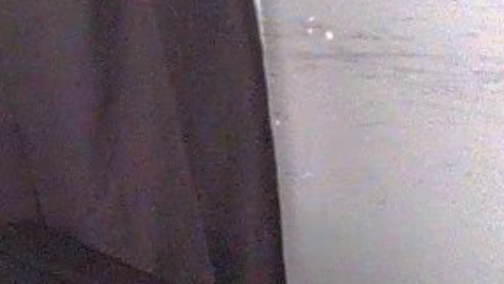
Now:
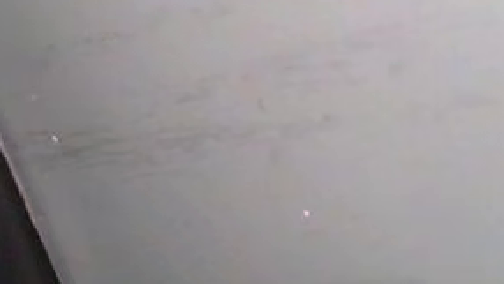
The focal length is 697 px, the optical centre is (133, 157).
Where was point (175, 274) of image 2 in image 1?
[428, 226]
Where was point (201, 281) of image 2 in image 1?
[460, 243]
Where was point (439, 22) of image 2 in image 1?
out of view
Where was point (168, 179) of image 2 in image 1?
[465, 116]
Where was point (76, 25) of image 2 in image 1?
out of view
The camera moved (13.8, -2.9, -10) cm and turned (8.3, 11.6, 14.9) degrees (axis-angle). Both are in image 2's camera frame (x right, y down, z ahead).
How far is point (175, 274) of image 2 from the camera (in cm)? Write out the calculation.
Same point in image 1: (428, 226)
Lens distortion: small
With the camera's turn undone = (428, 226) rotated by (-8.3, -11.6, -14.9) degrees = (297, 264)
Shift in x = 297 − 175 = 122 px
Pixels from centre = 297 − 133 = 164 px
Depth = (focal length × move right − pixels from centre × move ahead) ÷ shift = (697 × 13.8 − 164 × (-10)) ÷ 122 = (9618.6 − (-1640)) ÷ 122 = 11258.6 ÷ 122 = 92.3 cm
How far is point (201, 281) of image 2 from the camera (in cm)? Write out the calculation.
Same point in image 1: (460, 243)
Lens distortion: small
With the camera's turn undone = (460, 243) rotated by (-8.3, -11.6, -14.9) degrees = (329, 271)
Shift in x = 329 − 201 = 128 px
Pixels from centre = 329 − 133 = 196 px
Depth = (focal length × move right − pixels from centre × move ahead) ÷ shift = (697 × 13.8 − 196 × (-10)) ÷ 128 = (9618.6 − (-1960)) ÷ 128 = 11578.6 ÷ 128 = 90.5 cm
